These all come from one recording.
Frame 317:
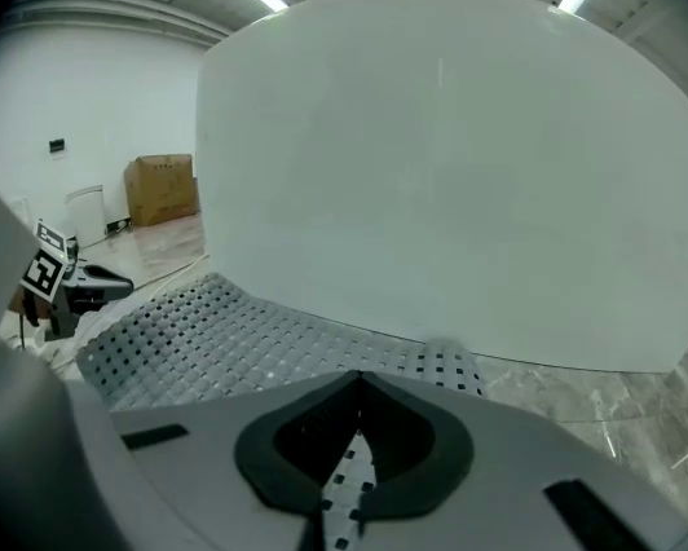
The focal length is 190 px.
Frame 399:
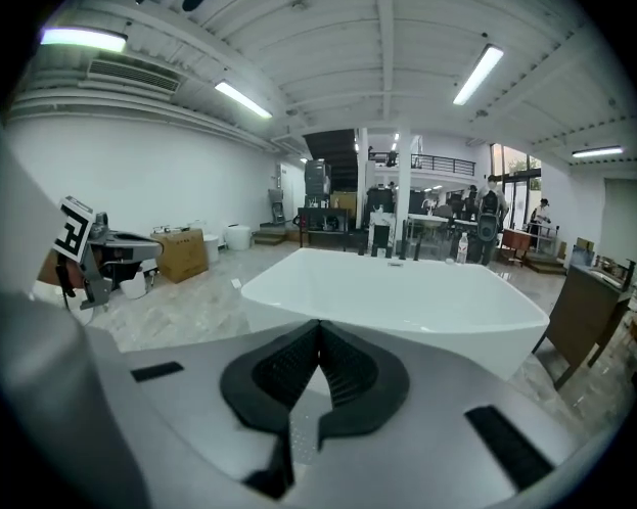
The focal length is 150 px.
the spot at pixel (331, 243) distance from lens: 337.1cm
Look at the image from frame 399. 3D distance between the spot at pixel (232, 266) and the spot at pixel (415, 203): 352.8cm
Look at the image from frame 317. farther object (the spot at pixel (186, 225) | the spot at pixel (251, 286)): The spot at pixel (186, 225)
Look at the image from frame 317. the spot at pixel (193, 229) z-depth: 108.5cm
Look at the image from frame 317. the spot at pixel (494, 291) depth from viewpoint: 23.6cm
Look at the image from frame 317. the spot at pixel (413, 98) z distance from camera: 18.1cm
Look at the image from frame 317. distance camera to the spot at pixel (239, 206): 35.2cm
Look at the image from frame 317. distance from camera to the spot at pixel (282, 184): 29.8cm
